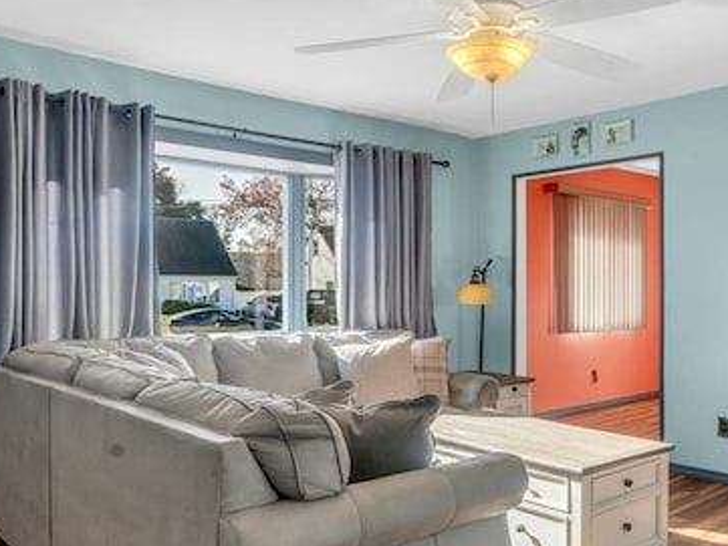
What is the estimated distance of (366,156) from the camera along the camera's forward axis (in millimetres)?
4912

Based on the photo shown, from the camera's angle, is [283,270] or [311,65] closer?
[311,65]

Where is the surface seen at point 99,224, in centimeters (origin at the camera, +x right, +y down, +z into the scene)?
(-134, -24, 390)

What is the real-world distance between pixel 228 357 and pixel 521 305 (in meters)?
2.55

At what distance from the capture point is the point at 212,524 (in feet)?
5.48

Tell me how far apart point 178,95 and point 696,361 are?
3.50 meters

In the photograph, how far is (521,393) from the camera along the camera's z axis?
489cm

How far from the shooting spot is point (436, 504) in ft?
6.30

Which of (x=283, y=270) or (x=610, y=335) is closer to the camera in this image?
(x=283, y=270)

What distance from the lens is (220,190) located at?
15.4ft

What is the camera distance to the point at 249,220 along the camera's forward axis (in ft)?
15.7

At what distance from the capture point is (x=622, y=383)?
6702 millimetres

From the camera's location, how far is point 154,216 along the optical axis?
4.12 meters

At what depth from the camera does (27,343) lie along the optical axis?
3.61 metres

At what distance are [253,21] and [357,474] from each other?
2.24 meters

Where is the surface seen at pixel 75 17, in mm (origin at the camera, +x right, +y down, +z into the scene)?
(-1258, -1131, 3411)

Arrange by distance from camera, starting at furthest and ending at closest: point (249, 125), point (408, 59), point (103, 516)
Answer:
point (249, 125) → point (408, 59) → point (103, 516)

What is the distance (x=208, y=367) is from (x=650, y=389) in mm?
4950

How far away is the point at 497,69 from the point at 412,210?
241cm

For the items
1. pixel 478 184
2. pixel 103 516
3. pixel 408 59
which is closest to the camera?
pixel 103 516

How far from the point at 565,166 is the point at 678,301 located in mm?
1313

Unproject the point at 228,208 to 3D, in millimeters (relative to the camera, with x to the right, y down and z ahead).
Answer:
(-839, -405, 4710)

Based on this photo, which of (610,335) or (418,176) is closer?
(418,176)
